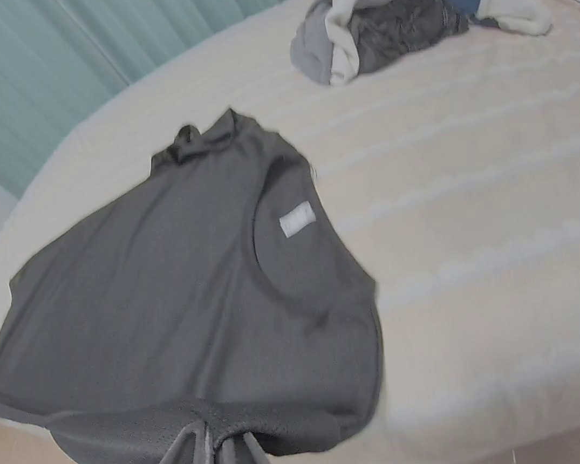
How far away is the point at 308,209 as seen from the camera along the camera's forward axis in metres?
0.268

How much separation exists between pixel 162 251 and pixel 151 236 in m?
0.040

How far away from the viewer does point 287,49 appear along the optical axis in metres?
0.588

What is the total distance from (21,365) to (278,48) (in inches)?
31.33

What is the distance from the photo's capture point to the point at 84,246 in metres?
0.368

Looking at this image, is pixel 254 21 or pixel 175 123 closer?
pixel 175 123

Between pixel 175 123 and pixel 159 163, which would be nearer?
pixel 159 163

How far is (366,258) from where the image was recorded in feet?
0.719

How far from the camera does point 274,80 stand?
49.3 centimetres

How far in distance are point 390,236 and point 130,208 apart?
1.166 ft

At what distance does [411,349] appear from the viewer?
6.64 inches

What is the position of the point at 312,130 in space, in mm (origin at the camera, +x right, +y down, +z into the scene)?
(30, -124, 350)

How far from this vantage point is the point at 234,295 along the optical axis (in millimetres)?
228

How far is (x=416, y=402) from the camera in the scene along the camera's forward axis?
15.1 cm

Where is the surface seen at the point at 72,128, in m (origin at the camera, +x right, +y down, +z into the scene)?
(-1.426, -0.787, 1.515)

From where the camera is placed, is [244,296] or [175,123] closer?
[244,296]

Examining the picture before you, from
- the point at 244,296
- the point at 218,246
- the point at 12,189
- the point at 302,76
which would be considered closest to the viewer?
the point at 244,296

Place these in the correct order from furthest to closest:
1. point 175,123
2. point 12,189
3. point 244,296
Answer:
point 12,189 > point 175,123 > point 244,296

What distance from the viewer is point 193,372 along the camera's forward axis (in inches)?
7.33

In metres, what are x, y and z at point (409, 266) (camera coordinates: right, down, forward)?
(0.088, 0.022, 0.204)

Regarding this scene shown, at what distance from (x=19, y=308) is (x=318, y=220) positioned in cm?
51.9

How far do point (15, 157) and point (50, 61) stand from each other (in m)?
0.924

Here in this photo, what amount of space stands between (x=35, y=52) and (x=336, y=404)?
6.969 ft
